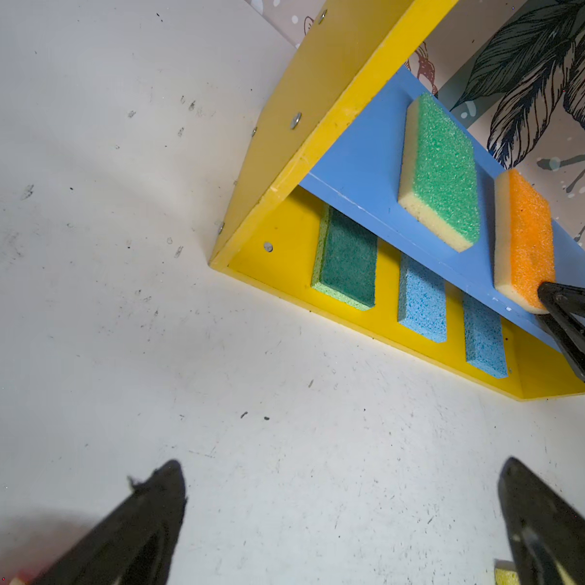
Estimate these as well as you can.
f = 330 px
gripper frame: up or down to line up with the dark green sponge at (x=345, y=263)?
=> Down.
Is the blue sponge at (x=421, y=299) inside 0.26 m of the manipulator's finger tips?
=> Nope.
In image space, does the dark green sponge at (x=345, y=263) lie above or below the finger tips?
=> Above.
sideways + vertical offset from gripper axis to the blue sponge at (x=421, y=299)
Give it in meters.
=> Right 0.108 m, down 0.113 m.
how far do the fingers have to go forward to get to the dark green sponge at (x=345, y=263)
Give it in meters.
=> 0.255 m.
